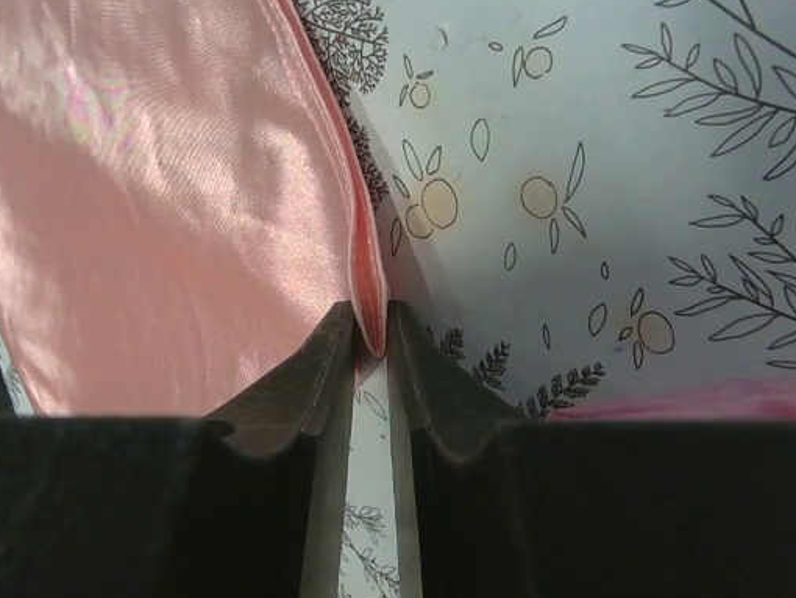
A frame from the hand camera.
Prompt: Teleop check — nudging the hand 20 centimetres forward, would it still be short of the cloth seen at (106,89)?
Response: No.

Prompt: Sideways move to line up with the cloth seen at (106,89), please. I need it in cm. Just the number. Count right as positive.
Response: -9.3

